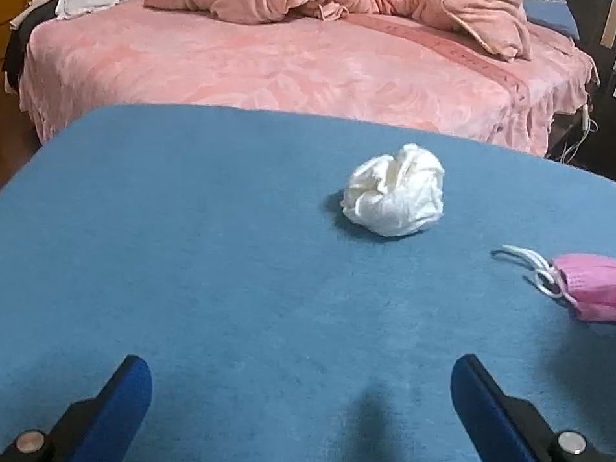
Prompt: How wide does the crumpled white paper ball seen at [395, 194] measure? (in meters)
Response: 0.057 m.

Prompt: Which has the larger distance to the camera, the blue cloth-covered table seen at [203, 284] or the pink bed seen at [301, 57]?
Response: The pink bed.

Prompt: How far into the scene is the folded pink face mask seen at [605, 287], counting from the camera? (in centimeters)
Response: 17.4 cm.

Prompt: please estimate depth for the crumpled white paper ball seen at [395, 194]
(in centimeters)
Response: 18.5 cm.

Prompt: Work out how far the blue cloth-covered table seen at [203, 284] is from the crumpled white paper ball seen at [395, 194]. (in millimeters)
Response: 99 mm.

